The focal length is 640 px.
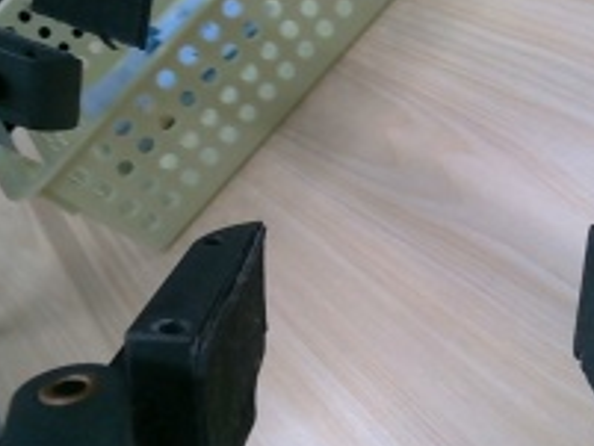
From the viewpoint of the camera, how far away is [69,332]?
14.74 inches

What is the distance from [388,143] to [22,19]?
28.8 cm

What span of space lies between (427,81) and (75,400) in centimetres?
27.0

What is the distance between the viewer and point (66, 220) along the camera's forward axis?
43.1 centimetres

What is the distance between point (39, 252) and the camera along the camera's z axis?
429 millimetres

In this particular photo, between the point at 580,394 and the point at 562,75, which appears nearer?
the point at 580,394

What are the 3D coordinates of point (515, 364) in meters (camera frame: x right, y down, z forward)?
(0.077, 0.050, 0.220)

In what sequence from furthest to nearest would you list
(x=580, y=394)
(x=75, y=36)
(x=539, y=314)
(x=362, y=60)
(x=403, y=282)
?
(x=75, y=36) → (x=362, y=60) → (x=403, y=282) → (x=539, y=314) → (x=580, y=394)

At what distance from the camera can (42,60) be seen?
6.67 inches

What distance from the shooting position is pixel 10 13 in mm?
434

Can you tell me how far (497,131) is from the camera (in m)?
0.270

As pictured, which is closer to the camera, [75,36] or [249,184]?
[249,184]

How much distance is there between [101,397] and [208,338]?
0.040 feet

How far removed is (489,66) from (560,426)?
16.5 centimetres

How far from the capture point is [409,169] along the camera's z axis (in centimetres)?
28.8

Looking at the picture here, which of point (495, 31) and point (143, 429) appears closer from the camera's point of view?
point (143, 429)

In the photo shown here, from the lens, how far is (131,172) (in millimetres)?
320

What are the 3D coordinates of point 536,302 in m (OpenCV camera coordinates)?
(0.087, 0.029, 0.226)

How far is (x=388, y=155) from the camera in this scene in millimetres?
300

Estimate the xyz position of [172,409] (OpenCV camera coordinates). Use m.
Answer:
(-0.013, 0.020, 0.072)

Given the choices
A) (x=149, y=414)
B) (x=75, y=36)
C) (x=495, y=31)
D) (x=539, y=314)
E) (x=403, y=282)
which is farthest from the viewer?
(x=75, y=36)

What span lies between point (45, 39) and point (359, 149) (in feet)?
0.875
